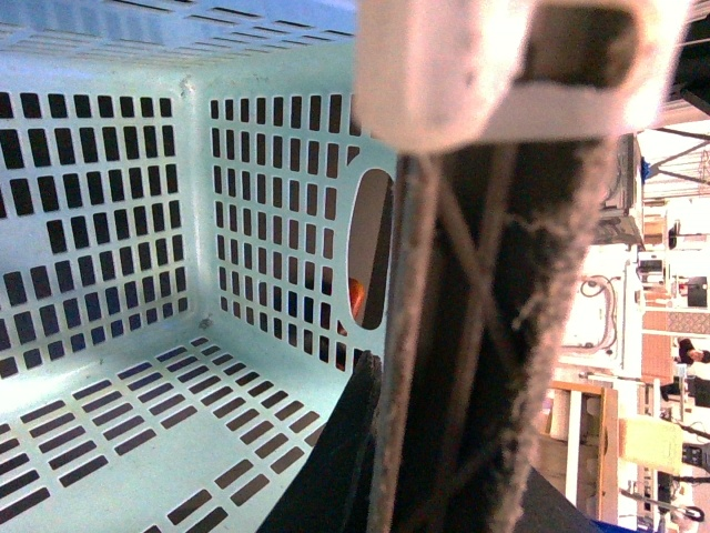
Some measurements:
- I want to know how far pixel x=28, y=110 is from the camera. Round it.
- 10 inches.
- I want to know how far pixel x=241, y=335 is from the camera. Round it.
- 15 inches.
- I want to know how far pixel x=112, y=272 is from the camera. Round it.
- 12 inches.
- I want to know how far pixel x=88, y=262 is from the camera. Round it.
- 12 inches.
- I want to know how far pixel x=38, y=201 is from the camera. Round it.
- 10 inches.
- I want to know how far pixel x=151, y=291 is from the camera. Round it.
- 13 inches.
